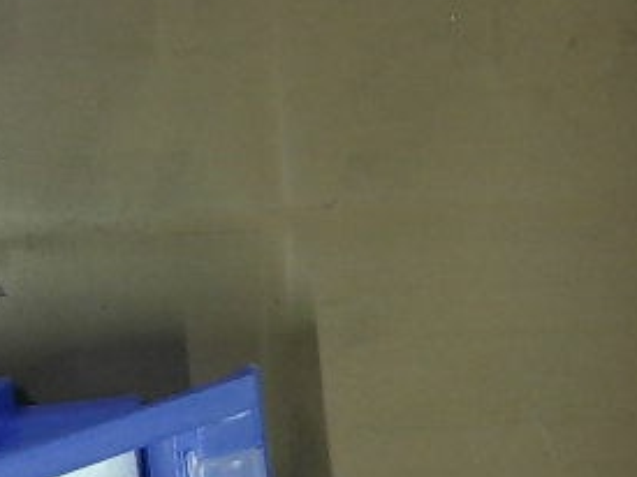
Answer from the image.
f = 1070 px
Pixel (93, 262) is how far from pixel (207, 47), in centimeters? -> 9.9
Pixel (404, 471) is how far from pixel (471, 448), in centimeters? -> 3.0
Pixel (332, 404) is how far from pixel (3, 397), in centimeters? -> 13.3
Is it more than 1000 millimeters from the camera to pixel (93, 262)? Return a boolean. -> false
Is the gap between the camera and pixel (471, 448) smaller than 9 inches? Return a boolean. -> false
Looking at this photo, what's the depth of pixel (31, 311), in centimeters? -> 43.7
